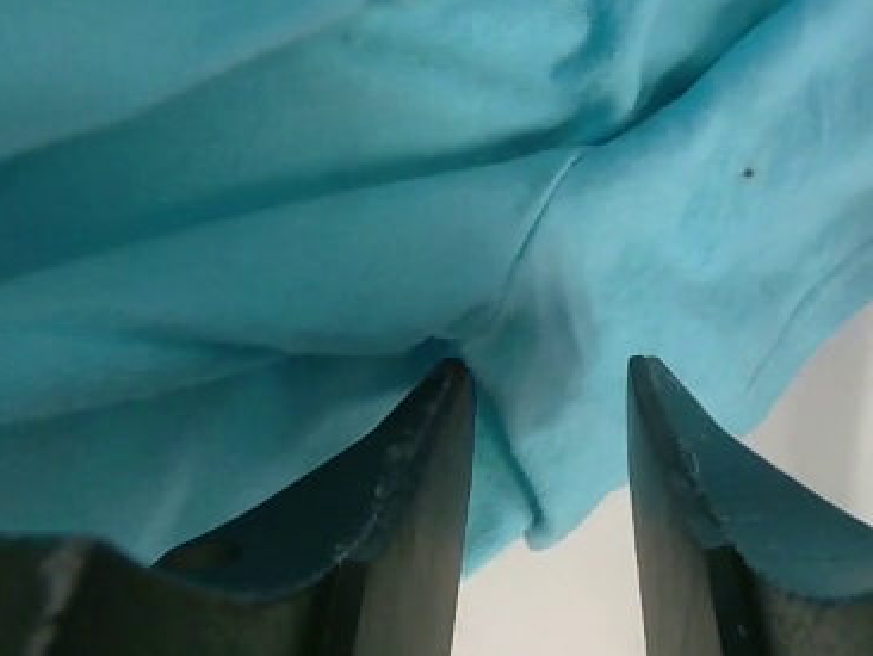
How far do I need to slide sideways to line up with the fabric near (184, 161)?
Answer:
0.041 m to the left
